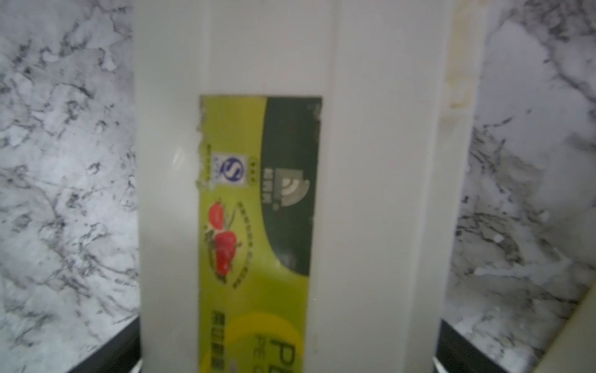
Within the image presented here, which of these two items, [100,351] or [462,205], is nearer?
[100,351]

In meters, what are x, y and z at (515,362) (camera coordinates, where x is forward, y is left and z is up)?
(0.103, -0.111, -0.083)

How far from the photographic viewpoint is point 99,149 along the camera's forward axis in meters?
0.088

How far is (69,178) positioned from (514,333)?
216 mm

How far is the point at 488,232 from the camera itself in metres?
0.096

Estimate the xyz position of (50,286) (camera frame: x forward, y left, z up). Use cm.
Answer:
(9.4, 10.8, -4.4)

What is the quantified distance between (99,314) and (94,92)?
9.2 cm

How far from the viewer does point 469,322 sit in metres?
0.100

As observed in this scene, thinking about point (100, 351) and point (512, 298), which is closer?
point (100, 351)

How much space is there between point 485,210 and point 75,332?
0.195 m

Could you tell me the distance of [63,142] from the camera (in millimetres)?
88

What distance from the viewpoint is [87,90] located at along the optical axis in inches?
3.38

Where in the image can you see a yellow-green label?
[258,226]

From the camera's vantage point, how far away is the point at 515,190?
94 mm

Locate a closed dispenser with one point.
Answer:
[371, 193]

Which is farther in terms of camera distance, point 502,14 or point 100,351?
point 502,14

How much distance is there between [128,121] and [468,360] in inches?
5.63

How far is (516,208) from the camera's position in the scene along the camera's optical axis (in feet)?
0.311

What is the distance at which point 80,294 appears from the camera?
9.5 cm
